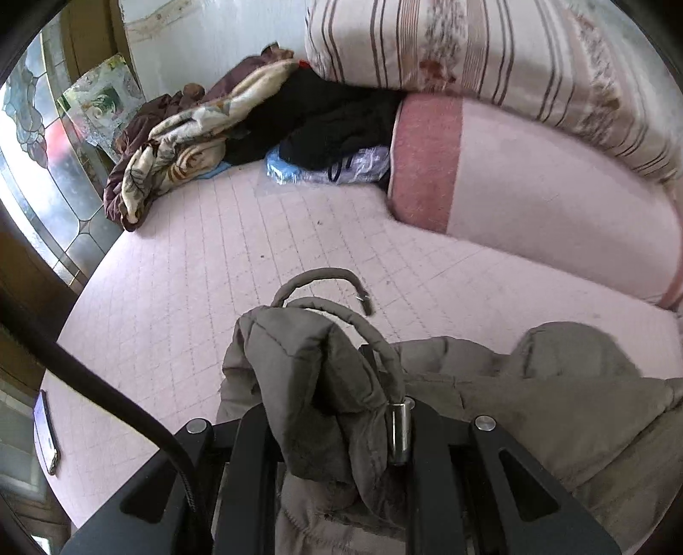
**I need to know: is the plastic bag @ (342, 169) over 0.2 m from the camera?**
Yes.

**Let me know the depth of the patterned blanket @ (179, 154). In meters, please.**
In this image, the depth of the patterned blanket @ (179, 154) is roughly 0.423 m.

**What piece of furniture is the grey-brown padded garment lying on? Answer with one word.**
Bed

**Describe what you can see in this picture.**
Your gripper is at a grey-brown padded garment on a pale pink quilted bed, with folded bedding and a pile of clothes towards the back.

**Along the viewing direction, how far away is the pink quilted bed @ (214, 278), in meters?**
The camera is separated from the pink quilted bed @ (214, 278) by 0.345 m.

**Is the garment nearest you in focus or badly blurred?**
In focus

